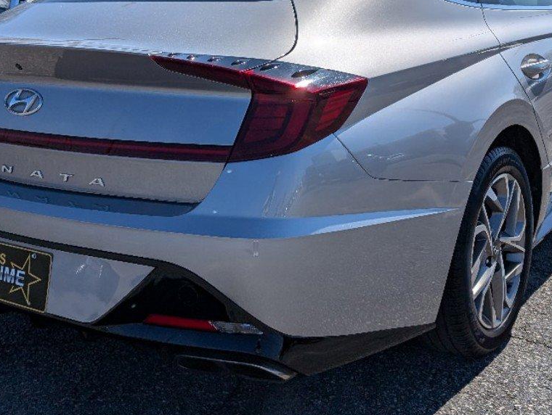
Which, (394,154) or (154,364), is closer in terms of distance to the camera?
(394,154)

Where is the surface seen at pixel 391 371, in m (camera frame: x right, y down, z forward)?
(0.39, 0.55, 2.95)

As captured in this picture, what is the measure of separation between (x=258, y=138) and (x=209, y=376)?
3.71ft

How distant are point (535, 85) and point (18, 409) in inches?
81.3

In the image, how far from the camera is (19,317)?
3365 millimetres

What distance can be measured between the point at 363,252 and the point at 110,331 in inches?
27.3

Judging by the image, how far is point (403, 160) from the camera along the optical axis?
232 cm

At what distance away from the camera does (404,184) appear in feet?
7.65

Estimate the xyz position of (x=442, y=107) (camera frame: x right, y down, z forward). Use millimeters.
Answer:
(492, -296, 2496)

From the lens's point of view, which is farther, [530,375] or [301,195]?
[530,375]

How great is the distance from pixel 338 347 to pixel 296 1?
0.98 m

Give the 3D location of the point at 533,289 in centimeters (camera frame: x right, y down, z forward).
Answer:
(106, 33, 354)

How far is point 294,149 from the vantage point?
2.08 m

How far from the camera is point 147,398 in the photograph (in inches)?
109

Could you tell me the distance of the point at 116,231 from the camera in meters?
2.15

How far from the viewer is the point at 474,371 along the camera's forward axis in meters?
2.93

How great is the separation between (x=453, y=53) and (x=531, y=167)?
0.73 m

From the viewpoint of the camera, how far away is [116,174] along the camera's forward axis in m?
2.21

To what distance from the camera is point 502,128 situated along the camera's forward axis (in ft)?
9.08

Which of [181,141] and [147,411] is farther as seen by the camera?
[147,411]

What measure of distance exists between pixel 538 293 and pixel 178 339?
186cm
